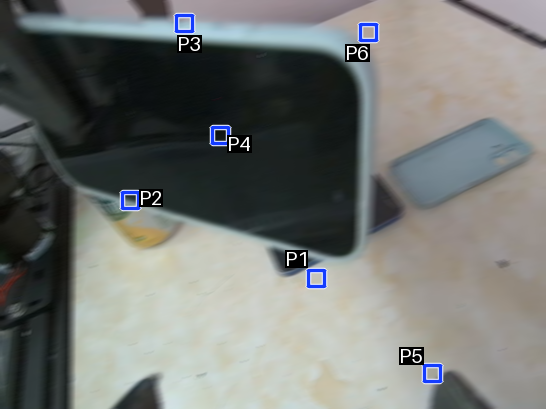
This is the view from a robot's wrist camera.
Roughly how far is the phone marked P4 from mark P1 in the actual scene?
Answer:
about 27.1 centimetres
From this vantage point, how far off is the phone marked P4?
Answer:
about 11.5 centimetres
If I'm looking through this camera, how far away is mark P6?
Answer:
about 62.5 centimetres
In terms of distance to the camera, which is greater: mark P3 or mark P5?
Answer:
mark P5
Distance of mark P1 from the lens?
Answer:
about 36.3 centimetres
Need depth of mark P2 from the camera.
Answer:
about 16.5 centimetres
